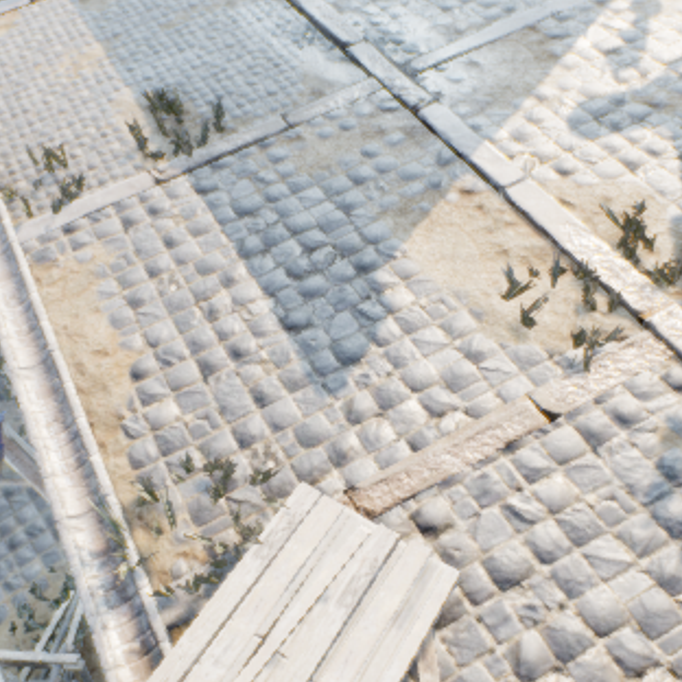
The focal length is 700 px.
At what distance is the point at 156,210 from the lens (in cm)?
667

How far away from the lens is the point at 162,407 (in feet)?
17.0

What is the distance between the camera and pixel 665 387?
4.73 meters

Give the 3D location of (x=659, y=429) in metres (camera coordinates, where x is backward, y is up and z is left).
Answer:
(-4.53, -0.60, -2.09)

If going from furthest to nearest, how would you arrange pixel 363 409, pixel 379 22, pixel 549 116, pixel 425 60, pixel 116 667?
pixel 379 22 > pixel 425 60 > pixel 549 116 > pixel 363 409 > pixel 116 667

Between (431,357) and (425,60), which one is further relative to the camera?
(425,60)

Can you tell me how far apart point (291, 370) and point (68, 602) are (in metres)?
4.25

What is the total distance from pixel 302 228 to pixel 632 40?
401cm

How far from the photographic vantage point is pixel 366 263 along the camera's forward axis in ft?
19.3

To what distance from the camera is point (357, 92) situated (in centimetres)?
743

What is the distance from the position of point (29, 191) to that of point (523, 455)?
5483 millimetres

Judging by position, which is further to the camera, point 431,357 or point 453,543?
point 431,357

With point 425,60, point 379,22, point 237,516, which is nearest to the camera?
point 237,516

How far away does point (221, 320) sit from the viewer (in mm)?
5676

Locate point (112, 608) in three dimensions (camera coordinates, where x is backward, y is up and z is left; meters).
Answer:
(-4.19, -1.67, 1.42)

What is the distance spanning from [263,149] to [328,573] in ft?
14.6

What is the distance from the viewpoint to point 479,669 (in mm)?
3706

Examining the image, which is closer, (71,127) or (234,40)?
(71,127)

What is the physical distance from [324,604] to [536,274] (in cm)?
301

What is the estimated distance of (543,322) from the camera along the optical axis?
17.2 feet

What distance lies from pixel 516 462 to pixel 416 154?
3.35m

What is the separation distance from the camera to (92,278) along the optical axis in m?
6.19

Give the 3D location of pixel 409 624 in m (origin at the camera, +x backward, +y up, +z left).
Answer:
(-3.83, -1.63, -0.40)
